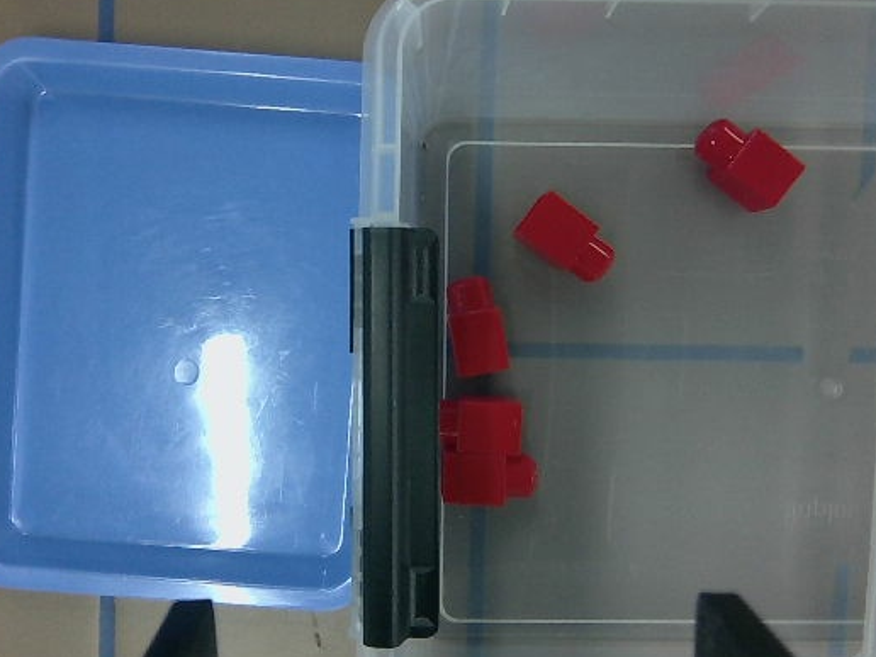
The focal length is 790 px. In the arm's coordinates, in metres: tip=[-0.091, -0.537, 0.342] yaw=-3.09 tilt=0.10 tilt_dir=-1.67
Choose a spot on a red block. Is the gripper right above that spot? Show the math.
Red block: pixel (752, 167)
Spot straight below the gripper: (417, 460)
Offset right in the image: about 0.206 m
Offset up in the image: about 0.145 m
Image right, in the arm's axes = (cos(yaw), sin(yaw)) = (cos(-3.09), sin(-3.09)) = (-0.999, -0.052)
Image up, in the arm's axes = (-sin(yaw), cos(yaw)) = (0.052, -0.999)
Move = offset right * image right + offset up * image up = 0.206 * (-0.999, -0.052) + 0.145 * (0.052, -0.999) = (-0.198, -0.156) m
Goal = tip + move = (-0.091, -0.537) + (-0.198, -0.156) = (-0.289, -0.693) m
Distance to move = sqrt((-0.198)^2 + (-0.156)^2) = 0.252 m
Lined up (within 0.02 m)? 0.252 >= 0.02, so no
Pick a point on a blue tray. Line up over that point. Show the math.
Blue tray: pixel (153, 377)
Spot straight below the gripper: (417, 460)
Offset right in the image: about -0.161 m
Offset up in the image: about 0.024 m
Image right, in the arm's axes = (cos(yaw), sin(yaw)) = (cos(-3.09), sin(-3.09)) = (-0.999, -0.052)
Image up, in the arm's axes = (-sin(yaw), cos(yaw)) = (0.052, -0.999)
Move = offset right * image right + offset up * image up = -0.161 * (-0.999, -0.052) + 0.024 * (0.052, -0.999) = (0.162, -0.016) m
Goal = tip + move = (-0.091, -0.537) + (0.162, -0.016) = (0.071, -0.553) m
Distance to move = sqrt(0.162^2 + (-0.016)^2) = 0.163 m
Lined up before moving (within 0.02 m)? 0.163 >= 0.02, so no
